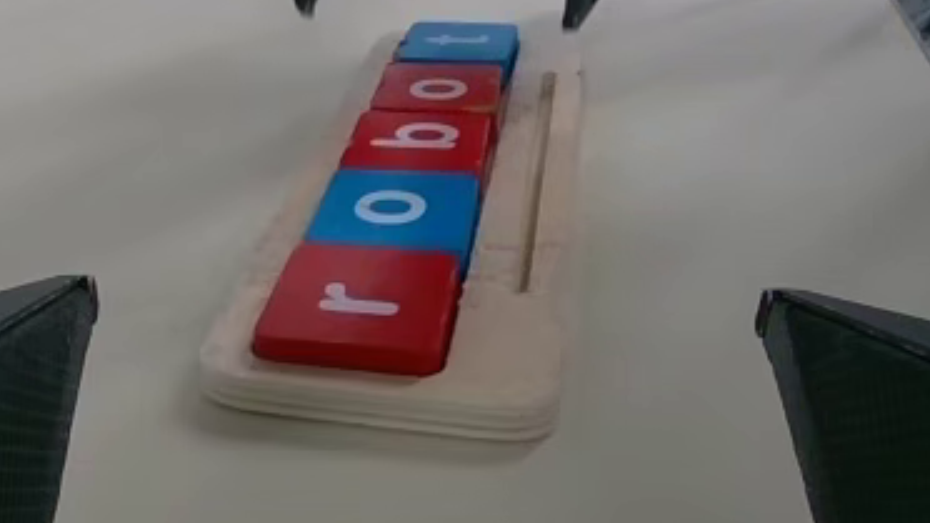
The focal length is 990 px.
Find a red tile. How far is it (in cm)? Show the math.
Pixel: (351, 306)
Endpoints: (272, 300), (453, 316)
Size in pixels = sqrt((453 - 272)**2 + (316 - 300)**2) = 182 px
Real size ~ 3.0 cm
Distance from the camera = focal length * real size / size in pixels = 990 * 3.0 / 182 = 16.3 cm
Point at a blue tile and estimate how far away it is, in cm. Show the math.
Pixel: (406, 211)
Endpoints: (326, 195), (476, 224)
Size in pixels = sqrt((476 - 326)**2 + (224 - 195)**2) = 153 px
Real size ~ 3.1 cm
Distance from the camera = focal length * real size / size in pixels = 990 * 3.1 / 153 = 20.1 cm
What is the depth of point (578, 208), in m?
0.21
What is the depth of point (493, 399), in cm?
14.7
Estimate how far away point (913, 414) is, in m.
0.07
